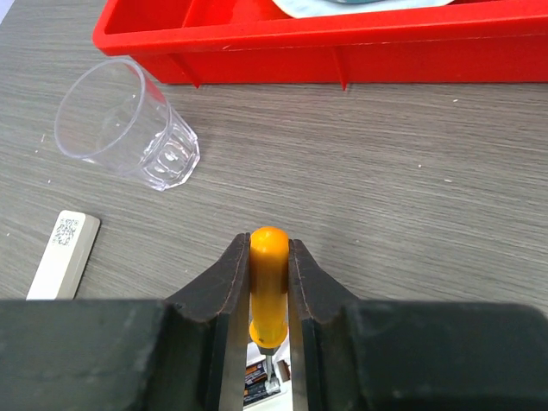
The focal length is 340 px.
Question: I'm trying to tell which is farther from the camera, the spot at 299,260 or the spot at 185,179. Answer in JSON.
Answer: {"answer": "spot at 185,179"}

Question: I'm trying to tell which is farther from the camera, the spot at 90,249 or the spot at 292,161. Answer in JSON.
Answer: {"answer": "spot at 90,249"}

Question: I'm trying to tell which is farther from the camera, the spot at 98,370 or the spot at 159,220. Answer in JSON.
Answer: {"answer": "spot at 159,220"}

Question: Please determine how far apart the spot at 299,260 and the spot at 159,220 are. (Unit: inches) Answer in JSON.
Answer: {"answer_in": 8.7}

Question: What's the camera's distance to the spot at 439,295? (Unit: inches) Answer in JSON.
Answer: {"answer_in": 8.3}

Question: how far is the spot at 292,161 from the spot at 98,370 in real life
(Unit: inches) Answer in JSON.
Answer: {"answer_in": 10.0}

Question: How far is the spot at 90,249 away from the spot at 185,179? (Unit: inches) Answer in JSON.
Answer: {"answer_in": 4.6}

